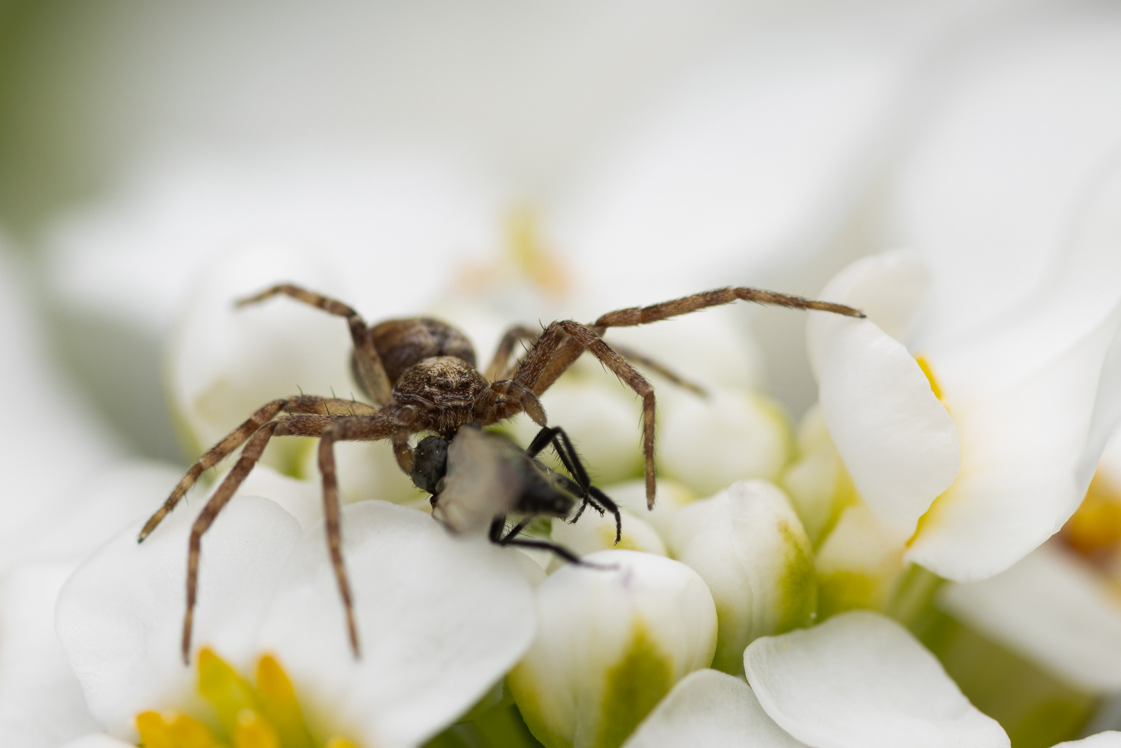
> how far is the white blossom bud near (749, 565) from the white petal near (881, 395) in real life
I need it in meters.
Straight line: 0.004 meters.
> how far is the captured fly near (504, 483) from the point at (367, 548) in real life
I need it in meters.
Straight line: 0.003 meters.
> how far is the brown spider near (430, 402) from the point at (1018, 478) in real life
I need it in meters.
Straight line: 0.014 meters.
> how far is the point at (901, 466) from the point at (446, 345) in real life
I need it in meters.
Straight line: 0.014 meters.
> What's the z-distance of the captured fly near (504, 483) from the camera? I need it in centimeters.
Roughly 3.2 centimeters from the viewpoint.
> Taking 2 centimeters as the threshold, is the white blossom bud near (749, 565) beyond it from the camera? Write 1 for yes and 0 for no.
1
